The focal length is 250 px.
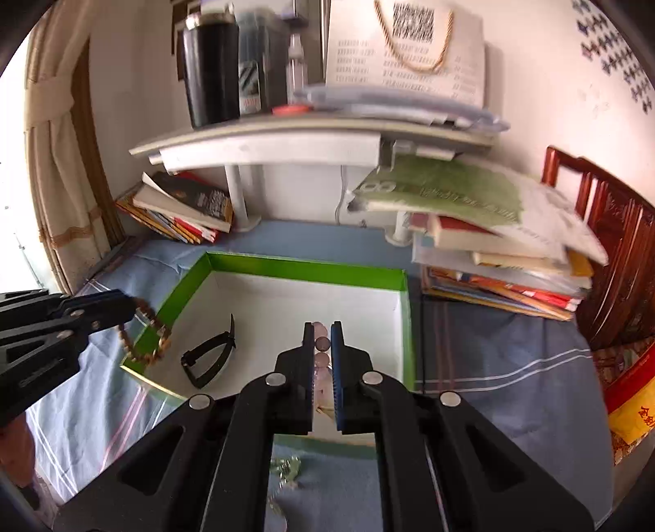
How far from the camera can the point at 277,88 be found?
302 mm

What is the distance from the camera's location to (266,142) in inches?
8.12

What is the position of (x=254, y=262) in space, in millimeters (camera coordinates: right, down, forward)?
(-93, -4, 330)

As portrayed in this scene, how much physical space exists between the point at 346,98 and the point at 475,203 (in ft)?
0.587

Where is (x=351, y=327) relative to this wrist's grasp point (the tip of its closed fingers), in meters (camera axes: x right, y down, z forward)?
(0.034, 0.043, 0.189)

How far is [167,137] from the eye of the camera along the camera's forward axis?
253 millimetres

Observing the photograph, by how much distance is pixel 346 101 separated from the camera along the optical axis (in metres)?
0.223

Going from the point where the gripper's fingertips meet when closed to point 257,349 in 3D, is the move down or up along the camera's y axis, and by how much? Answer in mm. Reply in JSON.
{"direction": "down", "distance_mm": 67}

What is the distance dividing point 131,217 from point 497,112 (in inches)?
34.35

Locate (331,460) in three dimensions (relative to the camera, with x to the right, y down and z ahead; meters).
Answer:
(0.007, 0.185, 0.187)

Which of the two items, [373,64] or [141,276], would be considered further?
[141,276]

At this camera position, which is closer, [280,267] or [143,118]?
[280,267]

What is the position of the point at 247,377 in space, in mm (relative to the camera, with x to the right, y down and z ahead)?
(-87, 128, 258)

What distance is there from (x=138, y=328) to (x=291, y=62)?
0.462 meters

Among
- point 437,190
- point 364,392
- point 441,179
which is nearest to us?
point 364,392

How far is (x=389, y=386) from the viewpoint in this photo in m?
0.069

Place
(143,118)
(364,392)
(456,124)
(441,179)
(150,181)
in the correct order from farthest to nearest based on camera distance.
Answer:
(143,118) → (150,181) → (441,179) → (456,124) → (364,392)

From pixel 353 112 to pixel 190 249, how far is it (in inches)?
15.99

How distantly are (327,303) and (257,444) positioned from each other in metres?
0.299

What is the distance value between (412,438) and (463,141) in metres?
0.224

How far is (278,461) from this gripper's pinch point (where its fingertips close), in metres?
0.163

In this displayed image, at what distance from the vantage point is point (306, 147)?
0.667 feet

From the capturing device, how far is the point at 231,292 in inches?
14.48

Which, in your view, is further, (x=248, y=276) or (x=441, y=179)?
(x=248, y=276)

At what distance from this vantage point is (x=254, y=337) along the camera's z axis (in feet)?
1.004

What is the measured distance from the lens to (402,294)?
29.5cm

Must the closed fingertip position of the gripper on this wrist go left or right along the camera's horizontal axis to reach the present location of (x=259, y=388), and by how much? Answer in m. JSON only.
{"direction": "left", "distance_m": 0.021}
